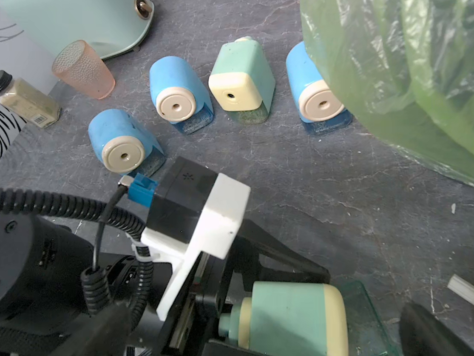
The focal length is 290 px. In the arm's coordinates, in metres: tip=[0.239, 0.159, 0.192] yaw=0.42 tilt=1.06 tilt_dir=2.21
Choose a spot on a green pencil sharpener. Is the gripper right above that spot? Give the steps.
Green pencil sharpener: at (288, 320)
Going straight down, the gripper lands at: (322, 330)
Offset right in the picture ~ -0.019 m
Offset up in the picture ~ 0.005 m
Picture right, in the arm's axes = (cos(yaw), sin(yaw)) = (cos(0.42), sin(0.42)) = (0.913, 0.408)
Picture up, in the arm's axes = (-sin(yaw), cos(yaw)) = (-0.408, 0.913)
Move = offset right * picture right + offset up * picture up = -0.019 * (0.913, 0.408) + 0.005 * (-0.408, 0.913) = (-0.019, -0.003) m
Goal = tip + move = (0.239, 0.159) + (-0.019, -0.003) = (0.220, 0.156) m
Distance to move = sqrt((-0.019)**2 + (-0.003)**2) = 0.019 m
Lined up (within 0.02 m)? 0.019 < 0.02, so yes
